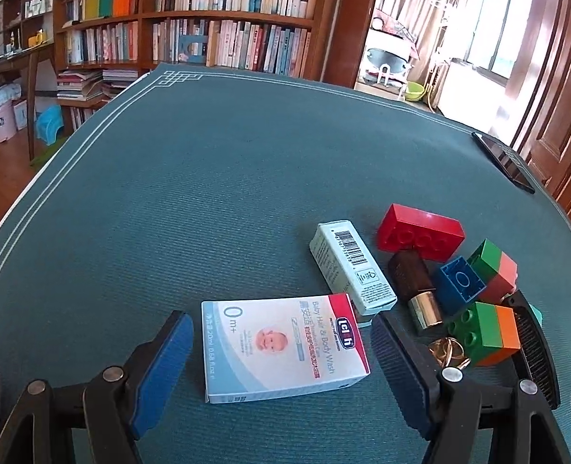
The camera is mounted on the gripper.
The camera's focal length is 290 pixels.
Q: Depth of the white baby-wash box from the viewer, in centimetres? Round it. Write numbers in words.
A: twelve centimetres
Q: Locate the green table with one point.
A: (199,187)
